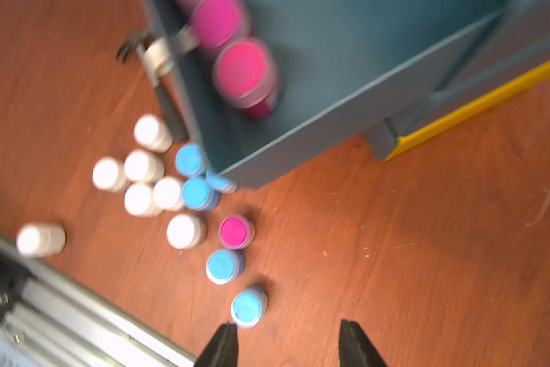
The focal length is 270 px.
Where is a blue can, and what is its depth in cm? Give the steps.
Location: (248, 307)
Opposite edges: (237, 295), (261, 318)
Size in the image = √((261 − 237)² + (318 − 295)²) = 33 px
Physical size ≈ 3.2 cm
Distance from the camera = focal length × physical size / size in the image = 270 × 3.2 / 33 = 26.2 cm
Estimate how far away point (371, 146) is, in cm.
31.0
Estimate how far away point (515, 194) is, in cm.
29.0
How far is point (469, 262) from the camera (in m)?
0.286
